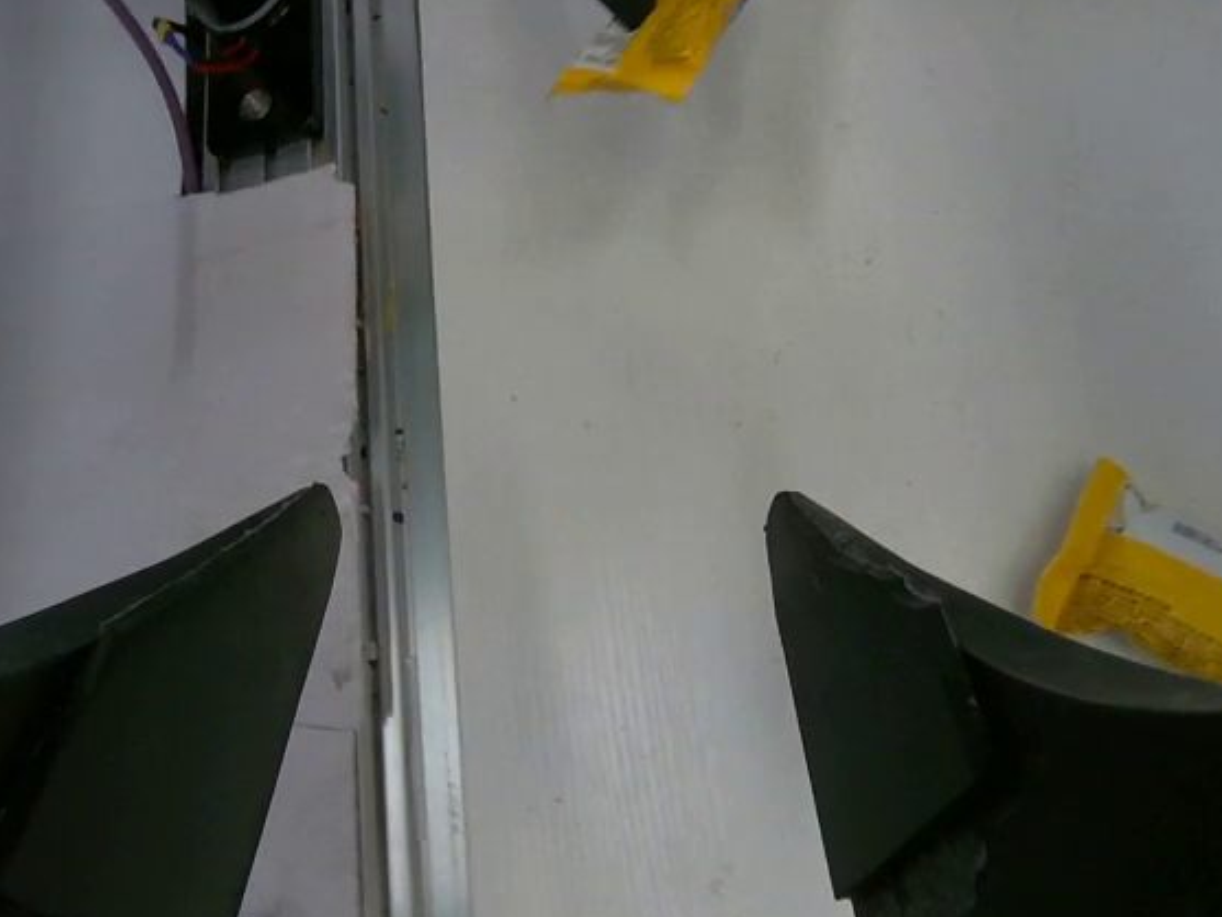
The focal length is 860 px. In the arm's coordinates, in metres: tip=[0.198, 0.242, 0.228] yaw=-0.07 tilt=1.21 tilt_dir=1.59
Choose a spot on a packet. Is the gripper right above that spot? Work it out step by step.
Packet: at (1194, 597)
Going straight down, the gripper lands at: (706, 614)
Error right in the picture ≈ 0.163 m
Error up in the picture ≈ -0.001 m
Picture right, in the arm's axes = (cos(yaw), sin(yaw)) = (cos(-0.07), sin(-0.07)) = (0.998, -0.070)
Picture up, in the arm's axes = (-sin(yaw), cos(yaw)) = (0.070, 0.998)
Move = error right × picture right + error up × picture up = 0.163 × (0.998, -0.070) + (-0.001) × (0.070, 0.998) = (0.163, -0.012) m
Goal = tip + move = (0.198, 0.242) + (0.163, -0.012) = (0.361, 0.230) m
Distance to move = √(0.163² + (-0.012)²) = 0.163 m
Lined up (within 0.02 m)? 0.163 ≥ 0.02, so no
